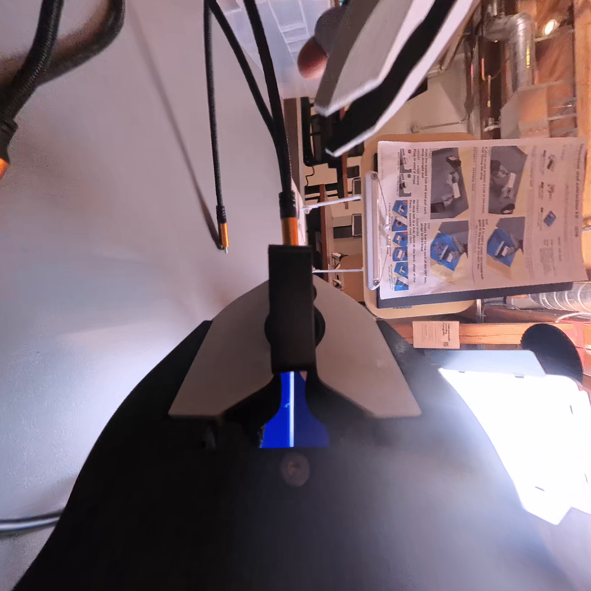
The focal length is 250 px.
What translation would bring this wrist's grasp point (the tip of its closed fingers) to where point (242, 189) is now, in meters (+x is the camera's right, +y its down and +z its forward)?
(-0.057, -0.106, 0.125)

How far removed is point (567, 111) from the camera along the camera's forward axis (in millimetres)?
2674

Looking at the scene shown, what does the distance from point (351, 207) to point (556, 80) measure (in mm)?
2644

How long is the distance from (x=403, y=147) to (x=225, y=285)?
16.74 inches

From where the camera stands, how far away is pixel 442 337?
254.4 centimetres

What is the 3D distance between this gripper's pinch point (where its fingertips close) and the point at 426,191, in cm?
44.4

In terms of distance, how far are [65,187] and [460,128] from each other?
5.700 meters

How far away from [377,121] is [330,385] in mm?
116

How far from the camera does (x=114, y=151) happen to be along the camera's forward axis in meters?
0.121

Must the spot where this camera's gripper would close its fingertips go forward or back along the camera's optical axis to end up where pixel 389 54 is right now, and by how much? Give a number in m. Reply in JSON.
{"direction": "back", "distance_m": 0.063}

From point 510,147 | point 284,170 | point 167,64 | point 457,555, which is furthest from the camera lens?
point 510,147

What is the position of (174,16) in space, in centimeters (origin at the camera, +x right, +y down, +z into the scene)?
(-8.3, -19.1, 17.0)

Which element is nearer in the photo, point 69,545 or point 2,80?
point 69,545

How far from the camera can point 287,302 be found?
2.80 inches

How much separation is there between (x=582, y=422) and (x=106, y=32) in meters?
0.710

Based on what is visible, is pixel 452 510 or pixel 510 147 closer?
pixel 452 510

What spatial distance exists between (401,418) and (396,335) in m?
0.032

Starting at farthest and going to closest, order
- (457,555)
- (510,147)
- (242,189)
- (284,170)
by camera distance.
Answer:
(510,147), (242,189), (284,170), (457,555)

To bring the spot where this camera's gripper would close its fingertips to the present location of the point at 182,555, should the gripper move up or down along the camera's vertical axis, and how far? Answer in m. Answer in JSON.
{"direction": "down", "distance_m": 0.050}

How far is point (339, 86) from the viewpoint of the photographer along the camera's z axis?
0.084m

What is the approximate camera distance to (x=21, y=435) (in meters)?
0.083

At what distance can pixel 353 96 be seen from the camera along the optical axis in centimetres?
8.9

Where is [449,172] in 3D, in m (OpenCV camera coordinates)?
(0.288, -0.230, 0.464)

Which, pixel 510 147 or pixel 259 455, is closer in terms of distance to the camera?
pixel 259 455

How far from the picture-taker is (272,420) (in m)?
0.230

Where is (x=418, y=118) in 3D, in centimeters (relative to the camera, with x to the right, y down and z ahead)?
(214.8, -308.1, 431.9)

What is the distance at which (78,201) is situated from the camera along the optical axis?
104 millimetres
